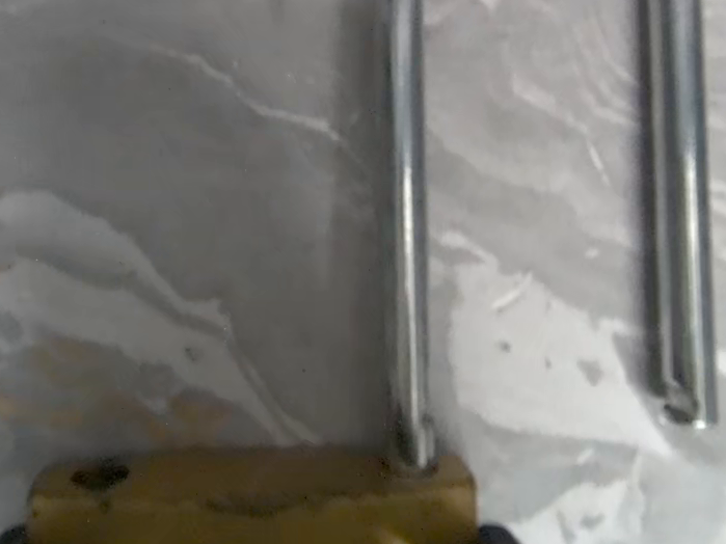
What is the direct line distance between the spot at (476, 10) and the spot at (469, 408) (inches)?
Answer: 2.1 inches
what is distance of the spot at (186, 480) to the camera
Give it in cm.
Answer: 9.1 centimeters
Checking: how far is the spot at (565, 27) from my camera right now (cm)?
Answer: 10.3 centimeters
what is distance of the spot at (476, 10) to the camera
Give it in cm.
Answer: 10.0 centimeters
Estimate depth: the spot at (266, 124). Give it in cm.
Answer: 9.7 centimeters
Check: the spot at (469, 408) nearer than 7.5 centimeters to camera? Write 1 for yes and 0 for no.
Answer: 0
